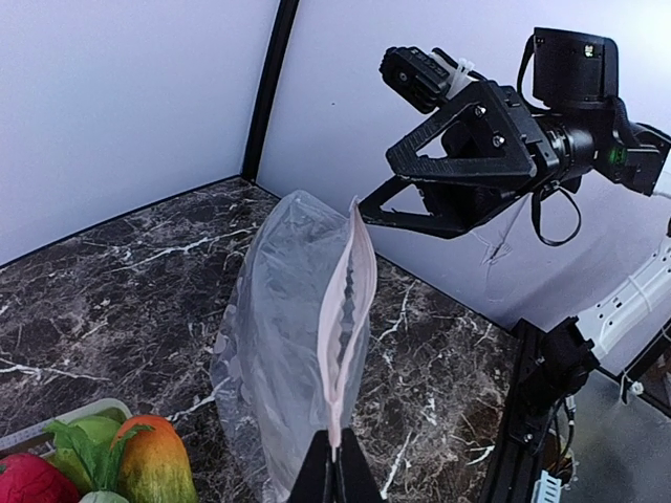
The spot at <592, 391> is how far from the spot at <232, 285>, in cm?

Roughly 68.7 centimetres.

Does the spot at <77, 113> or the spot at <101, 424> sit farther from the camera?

The spot at <77, 113>.

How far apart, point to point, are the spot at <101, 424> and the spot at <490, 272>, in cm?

Roughly 68.4 centimetres.

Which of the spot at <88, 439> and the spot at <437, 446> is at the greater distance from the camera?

The spot at <437, 446>.

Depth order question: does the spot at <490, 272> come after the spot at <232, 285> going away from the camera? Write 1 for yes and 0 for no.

1

